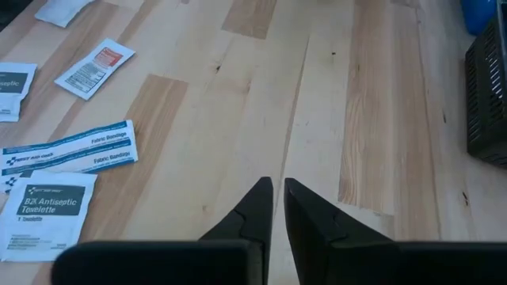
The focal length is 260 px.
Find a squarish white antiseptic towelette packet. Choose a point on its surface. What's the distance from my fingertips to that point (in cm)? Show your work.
Where the fingertips would meet: pixel (278, 187), depth ≈ 10.9 cm
Squarish white antiseptic towelette packet: pixel (43, 217), depth ≈ 16.3 cm
Ahead = object depth - fingertip depth = 16.3 - 10.9 = 5.4 cm
Right of the fingertips ≈ -14.5 cm
Down from the fingertips ≈ 2.9 cm
Total distance = sqrt(ahead^2 + right^2 + down^2) = sqrt(5.4^2 + (-14.5)^2 + 2.9^2) = 15.7 cm
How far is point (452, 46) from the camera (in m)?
0.282
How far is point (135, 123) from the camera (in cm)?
20.2
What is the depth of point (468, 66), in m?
0.254
